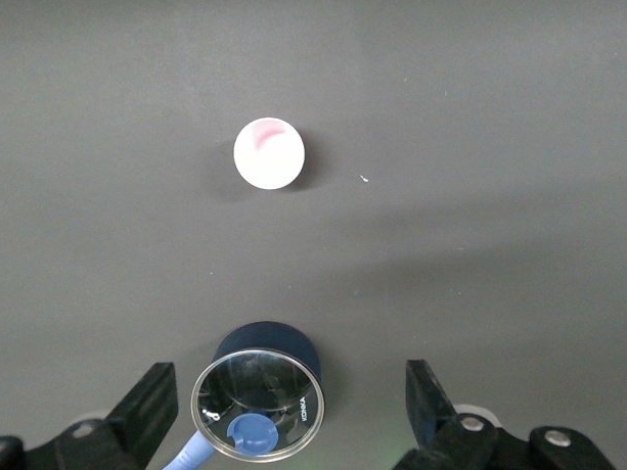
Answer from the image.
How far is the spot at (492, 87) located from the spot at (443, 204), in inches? That's roughly 6.1 inches.
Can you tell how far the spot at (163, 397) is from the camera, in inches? Depth: 5.5 inches.
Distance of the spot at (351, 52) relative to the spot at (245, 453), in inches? They're about 19.7 inches apart.
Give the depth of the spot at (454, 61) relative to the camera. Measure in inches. I'd say 18.8 inches.
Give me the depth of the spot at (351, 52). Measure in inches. Close to 18.7 inches.
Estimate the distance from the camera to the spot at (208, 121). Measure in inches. 19.6 inches.
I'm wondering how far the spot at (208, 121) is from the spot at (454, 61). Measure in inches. Around 12.3 inches.
